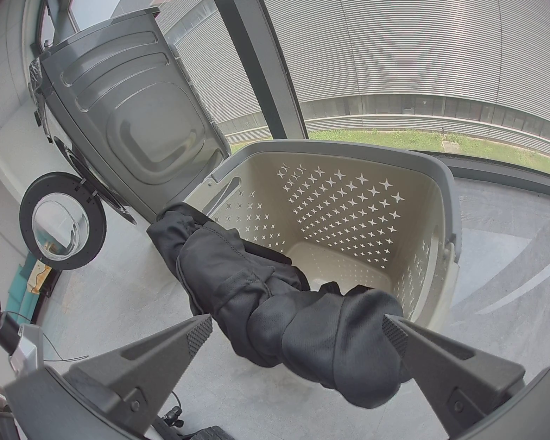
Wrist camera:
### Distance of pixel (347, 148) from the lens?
24.0 cm.

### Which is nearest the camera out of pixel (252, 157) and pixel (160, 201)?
Pixel (252, 157).

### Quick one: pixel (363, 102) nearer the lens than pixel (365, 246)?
No.

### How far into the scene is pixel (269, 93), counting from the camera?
Looks like 55.4 cm.

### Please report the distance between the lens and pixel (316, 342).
The camera is 10.4 cm from pixel (316, 342).

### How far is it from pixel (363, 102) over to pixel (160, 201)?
Looks like 75.0 cm.

